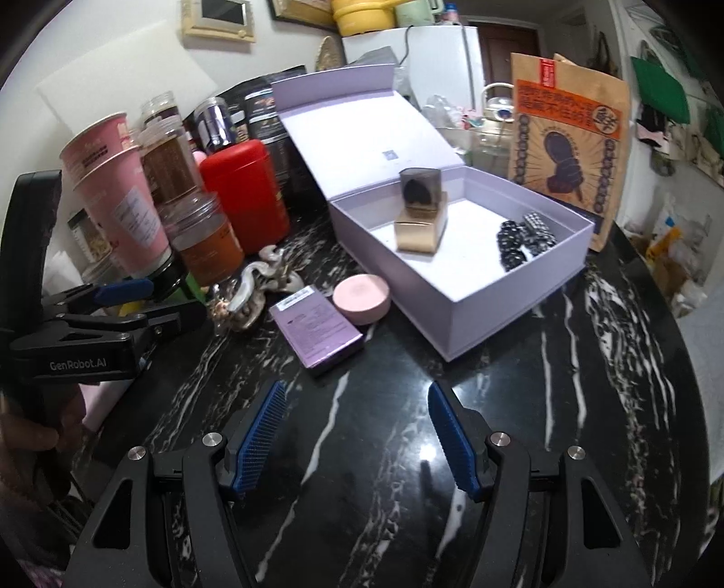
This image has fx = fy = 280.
Distance of the surface at (437, 409) from the lens? Use cm. Leave out the unit.
Answer:
10.6
Identify whichever of the surface at (152, 352) and the surface at (333, 456) lies farther from the camera.
Answer:
surface at (152, 352)
For the surface at (265, 184) and the surface at (289, 353), whose distance to the camera is larger?
Answer:
surface at (265, 184)
Determine whether the surface at (563, 211) is positioned at a distance of less than 15 cm from the camera. Answer yes or no.
Answer:
No.
Measure how far the surface at (333, 456) and the surface at (563, 211) are from each other. Use cm. Leave out the unit.
Answer:
33.6
distance from the surface at (197, 468) to the surface at (152, 352)? Use cm. Leave out the unit.
Answer:
29.1
